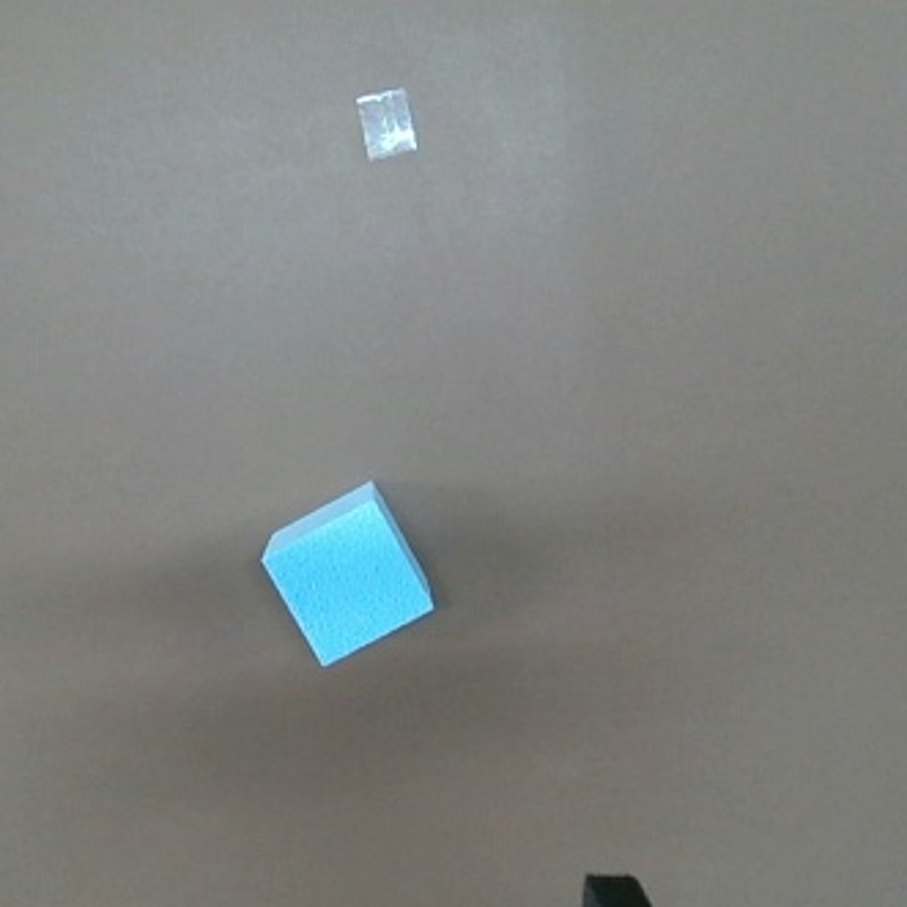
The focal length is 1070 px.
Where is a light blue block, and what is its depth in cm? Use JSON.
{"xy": [349, 579], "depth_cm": 49.6}
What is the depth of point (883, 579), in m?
0.551
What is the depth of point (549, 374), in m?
0.535
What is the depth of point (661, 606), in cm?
55.6
